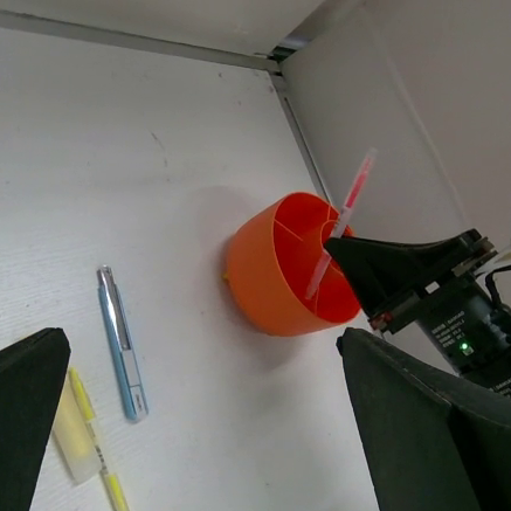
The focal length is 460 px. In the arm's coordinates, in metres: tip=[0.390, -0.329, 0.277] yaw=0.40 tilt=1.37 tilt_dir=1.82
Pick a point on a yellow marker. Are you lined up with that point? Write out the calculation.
Yellow marker: at (110, 480)
Where the gripper would land if lowered vertically: (3, 426)
Error right in the image ≈ 0.089 m
Error up in the image ≈ -0.034 m
Image right, in the arm's axes = (cos(yaw), sin(yaw)) = (cos(0.40), sin(0.40)) = (0.921, 0.389)
Image up, in the arm's axes = (-sin(yaw), cos(yaw)) = (-0.389, 0.921)
Move = error right · image right + error up · image up = 0.089 · (0.921, 0.389) + (-0.034) · (-0.389, 0.921) = (0.095, 0.003) m
New position = tip + move = (0.390, -0.329) + (0.095, 0.003) = (0.485, -0.326) m
Length of the move = √(0.095² + 0.003²) = 0.095 m
Lined up (within 0.02 m)? 0.095 ≥ 0.02, so no
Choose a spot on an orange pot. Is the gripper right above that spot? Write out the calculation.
Orange pot: at (274, 251)
Where the gripper would land if lowered vertically: (3, 426)
Error right in the image ≈ 0.191 m
Error up in the image ≈ 0.168 m
Image right, in the arm's axes = (cos(yaw), sin(yaw)) = (cos(0.40), sin(0.40)) = (0.921, 0.389)
Image up, in the arm's axes = (-sin(yaw), cos(yaw)) = (-0.389, 0.921)
Move = error right · image right + error up · image up = 0.191 · (0.921, 0.389) + 0.168 · (-0.389, 0.921) = (0.111, 0.229) m
New position = tip + move = (0.390, -0.329) + (0.111, 0.229) = (0.501, -0.100) m
Length of the move = √(0.111² + 0.229²) = 0.254 m
Lined up (within 0.02 m)? 0.254 ≥ 0.02, so no
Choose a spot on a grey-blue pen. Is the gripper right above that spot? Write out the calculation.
Grey-blue pen: at (121, 344)
Where the gripper would land if lowered vertically: (3, 426)
Error right in the image ≈ 0.082 m
Error up in the image ≈ 0.077 m
Image right, in the arm's axes = (cos(yaw), sin(yaw)) = (cos(0.40), sin(0.40)) = (0.921, 0.389)
Image up, in the arm's axes = (-sin(yaw), cos(yaw)) = (-0.389, 0.921)
Move = error right · image right + error up · image up = 0.082 · (0.921, 0.389) + 0.077 · (-0.389, 0.921) = (0.046, 0.103) m
New position = tip + move = (0.390, -0.329) + (0.046, 0.103) = (0.436, -0.226) m
Length of the move = √(0.046² + 0.103²) = 0.113 m
Lined up (within 0.02 m)? 0.113 ≥ 0.02, so no
